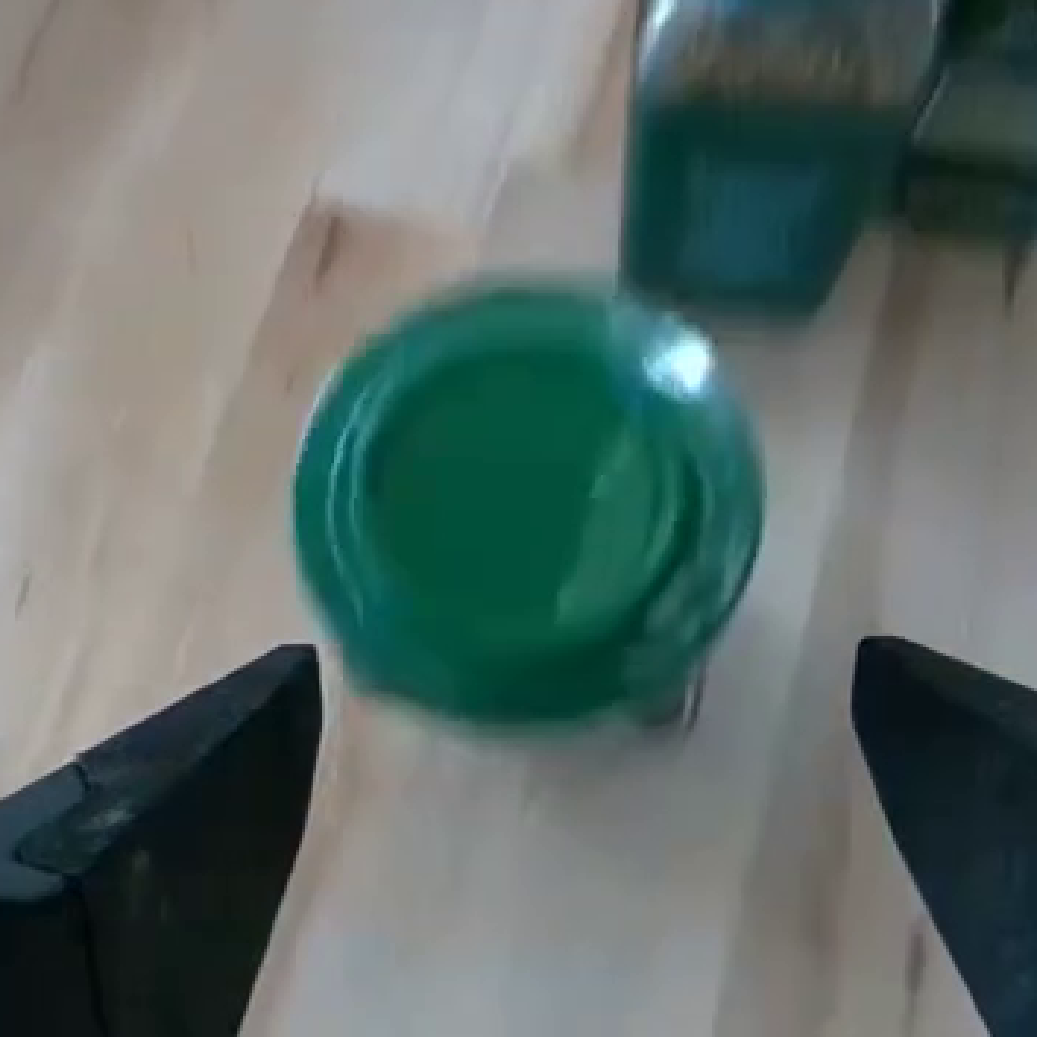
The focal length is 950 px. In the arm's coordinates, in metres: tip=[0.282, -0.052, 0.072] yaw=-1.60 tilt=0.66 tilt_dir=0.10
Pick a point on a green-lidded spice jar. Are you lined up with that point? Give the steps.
Green-lidded spice jar: pixel (780, 65)
Going straight down, the gripper lands at: (577, 682)
Offset right in the picture ≈ 0.030 m
Offset up in the picture ≈ 0.081 m
Picture right, in the arm's axes = (cos(yaw), sin(yaw)) = (cos(-1.60), sin(-1.60)) = (-0.029, -1.000)
Picture up, in the arm's axes = (-sin(yaw), cos(yaw)) = (1.000, -0.029)
Move = offset right × picture right + offset up × picture up = 0.030 × (-0.029, -1.000) + 0.081 × (1.000, -0.029) = (0.080, -0.032) m
Goal = tip + move = (0.282, -0.052) + (0.080, -0.032) = (0.362, -0.084) m
Distance to move = √(0.080² + (-0.032)²) = 0.086 m
Lined up (within 0.02 m)? 0.086 ≥ 0.02, so no
